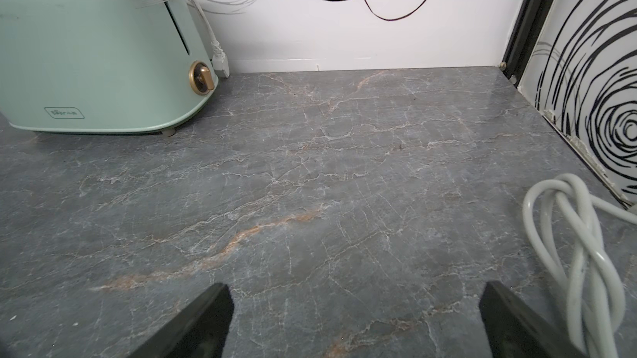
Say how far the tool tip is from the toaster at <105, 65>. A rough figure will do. About 32 cm straight-line.
